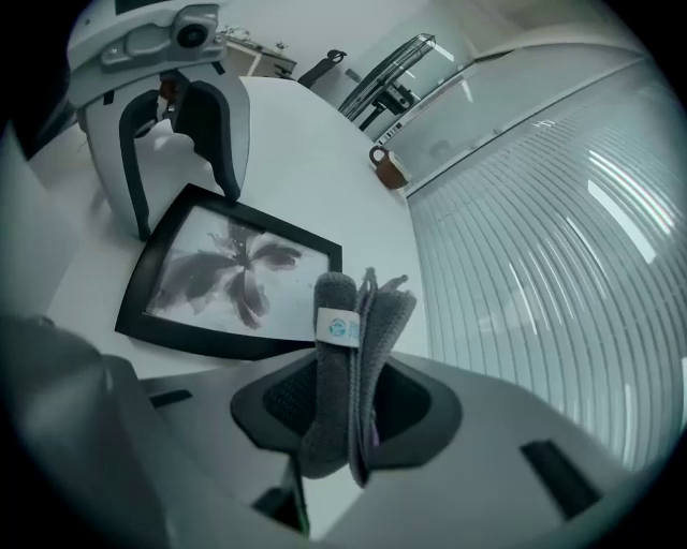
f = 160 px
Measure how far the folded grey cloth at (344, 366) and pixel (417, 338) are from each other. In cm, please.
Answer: 21.1
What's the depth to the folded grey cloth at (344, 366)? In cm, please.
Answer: 8.1
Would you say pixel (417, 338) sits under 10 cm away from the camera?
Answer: no
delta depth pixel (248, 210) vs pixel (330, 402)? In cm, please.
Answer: 4.4
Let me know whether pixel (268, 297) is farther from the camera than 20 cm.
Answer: no
